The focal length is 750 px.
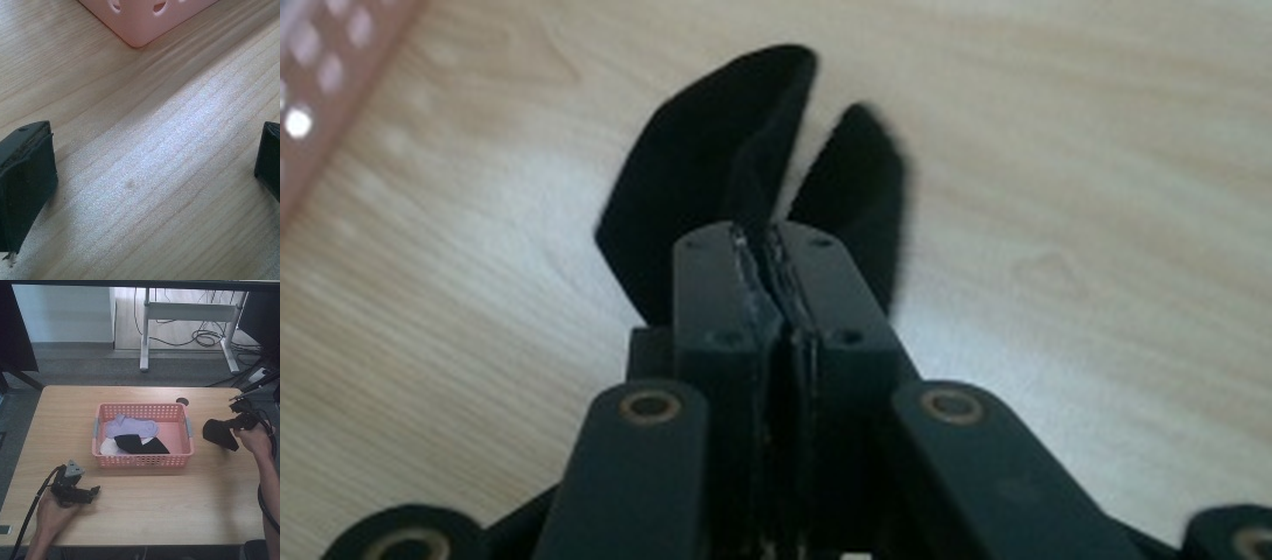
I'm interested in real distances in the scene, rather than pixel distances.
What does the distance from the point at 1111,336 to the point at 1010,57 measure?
8.7 cm

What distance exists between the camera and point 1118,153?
0.233 metres

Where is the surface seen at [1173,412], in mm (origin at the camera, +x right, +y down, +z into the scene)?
(106, 36, 219)

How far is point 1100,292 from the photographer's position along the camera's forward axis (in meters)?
0.223

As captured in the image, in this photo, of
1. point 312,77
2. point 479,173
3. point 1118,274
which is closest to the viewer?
point 312,77

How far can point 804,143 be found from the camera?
21.9cm

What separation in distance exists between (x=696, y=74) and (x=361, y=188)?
102 mm

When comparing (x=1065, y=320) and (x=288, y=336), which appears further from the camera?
(x=1065, y=320)

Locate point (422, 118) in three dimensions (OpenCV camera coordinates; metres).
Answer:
(-0.102, -0.046, 0.205)

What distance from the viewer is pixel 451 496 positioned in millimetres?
187

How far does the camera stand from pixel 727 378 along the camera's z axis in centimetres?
7.9

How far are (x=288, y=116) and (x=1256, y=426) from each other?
0.267 metres

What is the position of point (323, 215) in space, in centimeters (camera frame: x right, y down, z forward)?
(-12.6, -1.8, 19.5)

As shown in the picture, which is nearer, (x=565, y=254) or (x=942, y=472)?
(x=942, y=472)

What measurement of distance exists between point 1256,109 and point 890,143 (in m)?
0.115

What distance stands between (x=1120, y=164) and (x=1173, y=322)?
1.88 inches

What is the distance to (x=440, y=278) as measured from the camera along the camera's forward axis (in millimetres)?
197

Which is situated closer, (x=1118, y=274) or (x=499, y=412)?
(x=499, y=412)

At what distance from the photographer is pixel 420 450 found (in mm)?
187

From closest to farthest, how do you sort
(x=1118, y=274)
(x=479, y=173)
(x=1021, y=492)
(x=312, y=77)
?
(x=1021, y=492) < (x=312, y=77) < (x=479, y=173) < (x=1118, y=274)

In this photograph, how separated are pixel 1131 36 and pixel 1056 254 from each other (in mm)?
77

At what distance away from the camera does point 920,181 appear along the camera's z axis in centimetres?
22.2

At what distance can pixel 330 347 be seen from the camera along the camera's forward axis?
189mm
